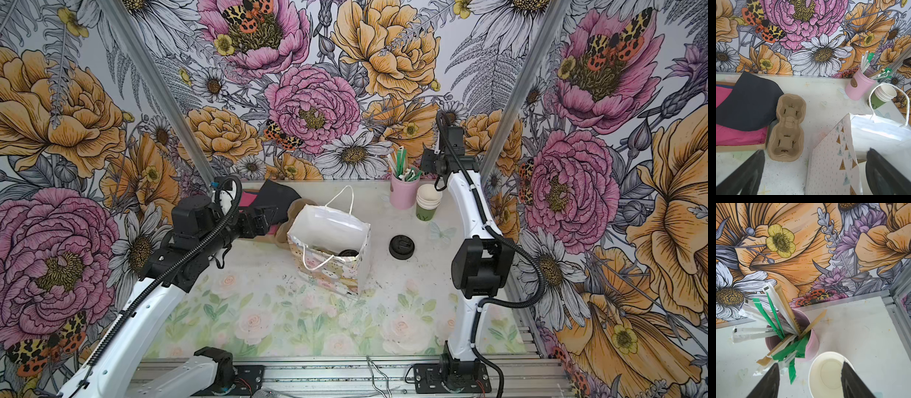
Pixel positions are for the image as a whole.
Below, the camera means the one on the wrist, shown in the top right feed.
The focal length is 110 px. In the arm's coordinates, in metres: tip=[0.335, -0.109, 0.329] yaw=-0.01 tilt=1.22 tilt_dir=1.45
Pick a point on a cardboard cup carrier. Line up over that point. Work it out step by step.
Cardboard cup carrier: pixel (787, 128)
Going straight down, the gripper lands at: (783, 187)
Gap right in the image ~ -0.019 m, after correcting for the viewing angle (in raw pixels, the point is right of the landing spot)
Gap up in the image ~ 0.140 m
Image right, in the arm's axes = (cos(yaw), sin(yaw)) = (cos(-0.01), sin(-0.01)) = (1.000, -0.010)
Image up, in the arm's axes = (-sin(yaw), cos(yaw)) = (0.010, 1.000)
Move = gap right * image right + gap up * image up = -0.019 * (1.000, -0.010) + 0.140 * (0.010, 1.000) = (-0.018, 0.140) m
Target = tip + move = (0.335, -0.109) + (-0.018, 0.140) = (0.317, 0.031) m
Distance to move = sqrt((-0.018)**2 + 0.140**2) = 0.141 m
Already lined up (within 0.02 m)? 0.141 >= 0.02, so no
